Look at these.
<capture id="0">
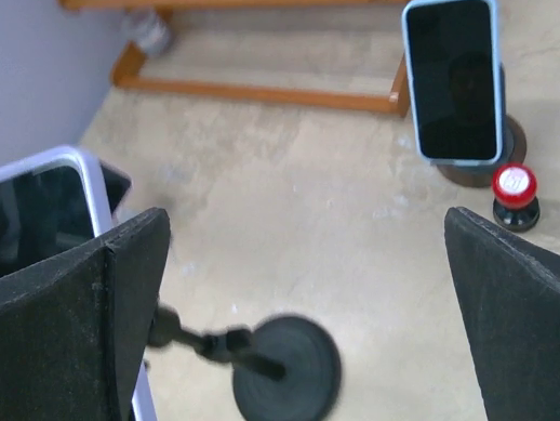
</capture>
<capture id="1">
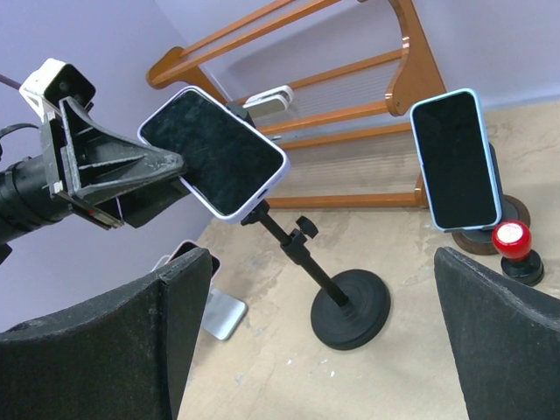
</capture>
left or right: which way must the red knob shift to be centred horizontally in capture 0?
left
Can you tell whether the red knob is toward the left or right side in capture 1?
right
